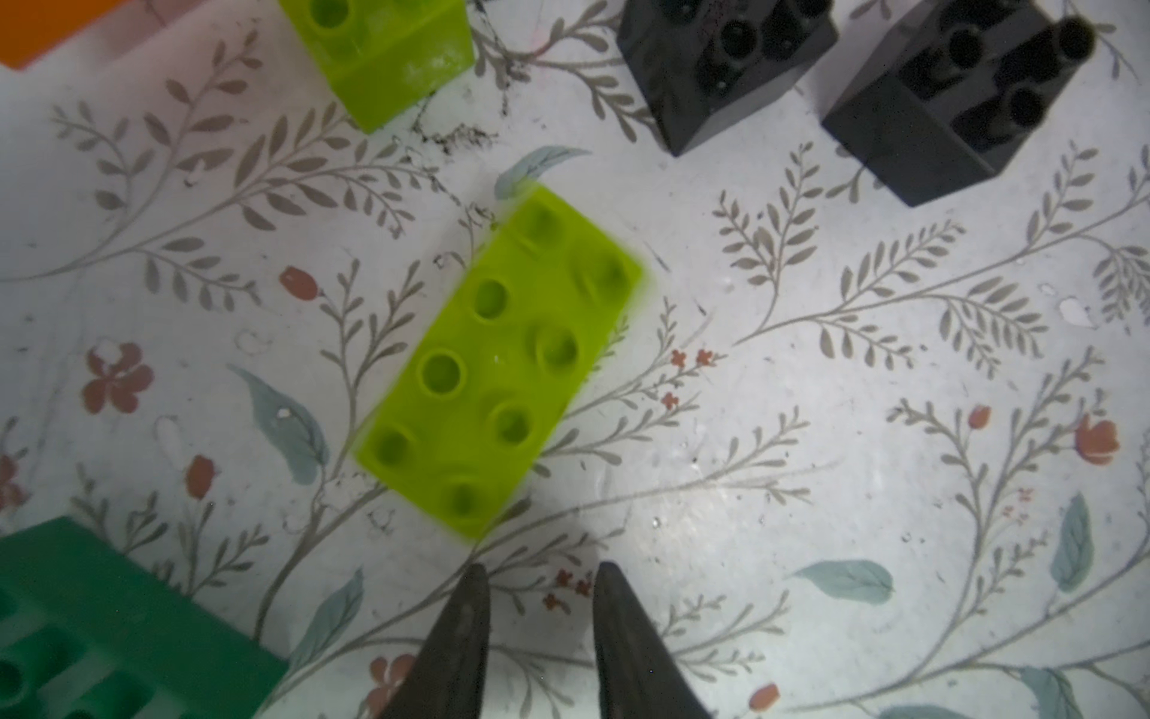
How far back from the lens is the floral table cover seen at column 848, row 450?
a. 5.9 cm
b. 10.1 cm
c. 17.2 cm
b
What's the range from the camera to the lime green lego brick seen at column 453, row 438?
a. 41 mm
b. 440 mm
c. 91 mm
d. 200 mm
c
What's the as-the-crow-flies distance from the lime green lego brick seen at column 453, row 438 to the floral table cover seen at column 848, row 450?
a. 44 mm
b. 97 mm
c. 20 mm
b
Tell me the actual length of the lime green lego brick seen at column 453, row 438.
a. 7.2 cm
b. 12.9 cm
a
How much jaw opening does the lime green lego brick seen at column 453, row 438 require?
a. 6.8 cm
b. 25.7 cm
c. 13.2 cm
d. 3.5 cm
d
